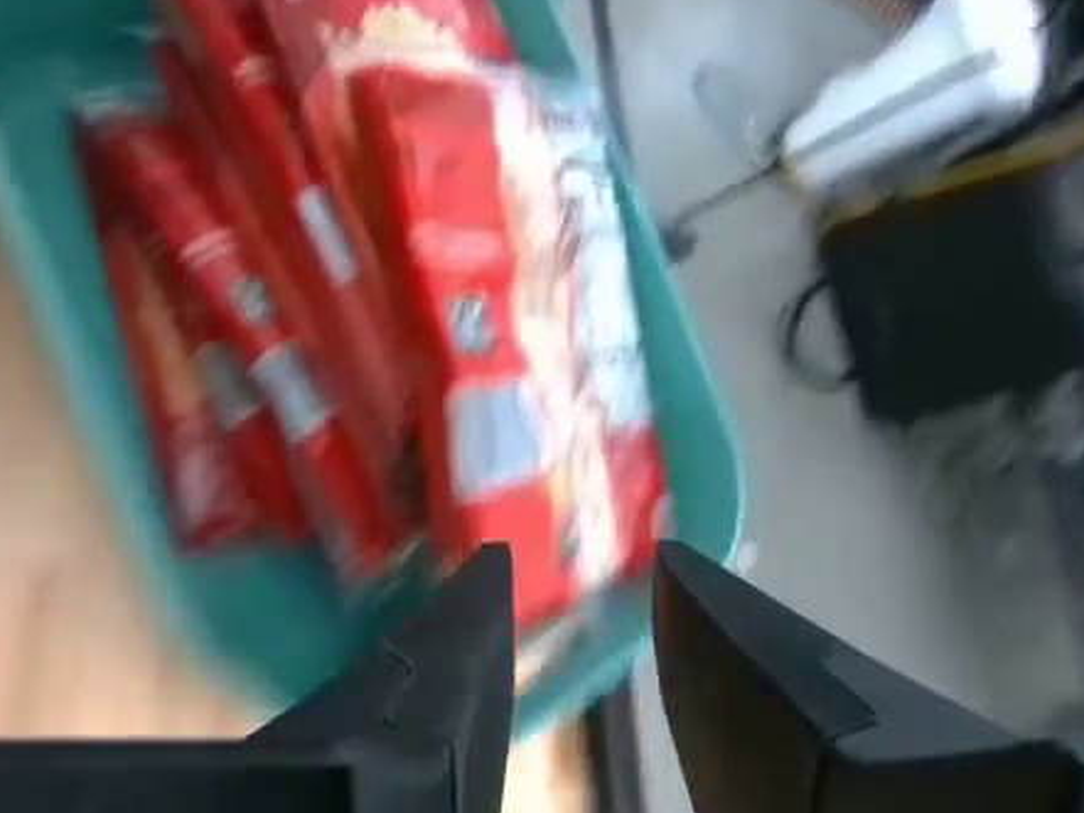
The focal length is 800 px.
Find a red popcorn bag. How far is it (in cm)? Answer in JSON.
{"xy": [146, 151], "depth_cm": 25.4}
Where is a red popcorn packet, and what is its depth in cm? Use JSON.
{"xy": [517, 453], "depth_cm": 22.2}
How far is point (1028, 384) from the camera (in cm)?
197.5
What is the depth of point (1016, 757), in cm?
4.1
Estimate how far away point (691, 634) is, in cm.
8.8
